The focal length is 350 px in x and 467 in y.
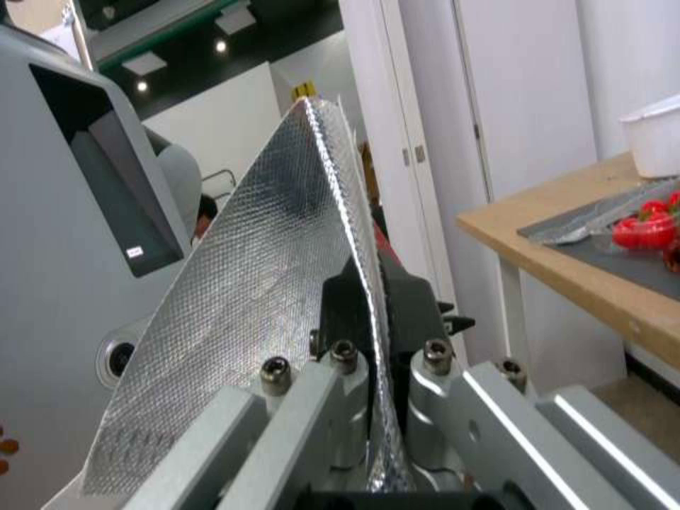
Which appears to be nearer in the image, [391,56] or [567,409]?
[567,409]

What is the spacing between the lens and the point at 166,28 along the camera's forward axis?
352.4 cm

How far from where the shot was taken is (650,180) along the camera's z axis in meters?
0.61

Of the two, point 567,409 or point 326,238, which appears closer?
point 567,409

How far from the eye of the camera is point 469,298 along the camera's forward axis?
1.39 m

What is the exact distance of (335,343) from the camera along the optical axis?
103 millimetres

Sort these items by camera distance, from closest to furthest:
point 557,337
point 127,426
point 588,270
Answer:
point 127,426 < point 588,270 < point 557,337

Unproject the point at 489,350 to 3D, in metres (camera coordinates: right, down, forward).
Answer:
(0.625, 0.291, 1.450)

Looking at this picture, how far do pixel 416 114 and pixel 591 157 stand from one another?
2.263ft

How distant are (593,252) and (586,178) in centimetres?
45.0

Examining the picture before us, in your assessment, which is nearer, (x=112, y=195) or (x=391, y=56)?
(x=112, y=195)

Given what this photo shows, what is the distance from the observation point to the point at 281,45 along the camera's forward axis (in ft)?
15.18

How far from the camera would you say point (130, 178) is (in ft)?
0.99

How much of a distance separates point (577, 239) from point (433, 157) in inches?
32.80

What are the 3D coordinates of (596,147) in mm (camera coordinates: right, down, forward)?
(952, -312, 1264)

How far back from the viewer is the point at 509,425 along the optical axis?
6.9 centimetres

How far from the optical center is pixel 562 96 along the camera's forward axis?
121.2 cm

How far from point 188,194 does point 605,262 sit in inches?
19.62

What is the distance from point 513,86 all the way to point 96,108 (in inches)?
50.51

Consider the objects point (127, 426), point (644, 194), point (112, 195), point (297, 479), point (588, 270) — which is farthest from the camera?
point (644, 194)

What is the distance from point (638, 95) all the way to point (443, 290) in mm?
747

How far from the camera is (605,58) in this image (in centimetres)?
114.1

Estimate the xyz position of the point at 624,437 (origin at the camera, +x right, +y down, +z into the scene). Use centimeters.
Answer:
(5.6, 2.6, 6.7)
